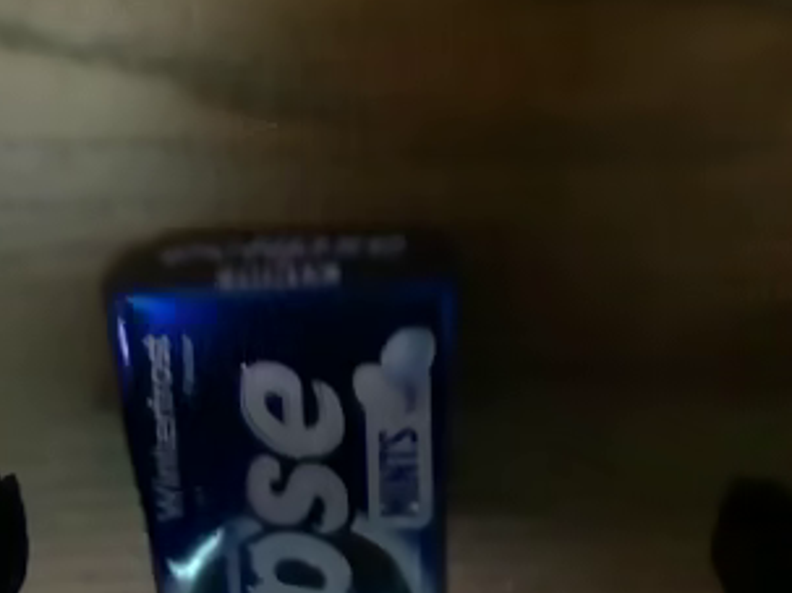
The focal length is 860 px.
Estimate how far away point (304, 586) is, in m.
0.093
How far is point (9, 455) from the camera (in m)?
0.112
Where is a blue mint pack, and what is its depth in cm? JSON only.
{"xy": [291, 445], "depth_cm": 8.9}
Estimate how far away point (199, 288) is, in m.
0.088
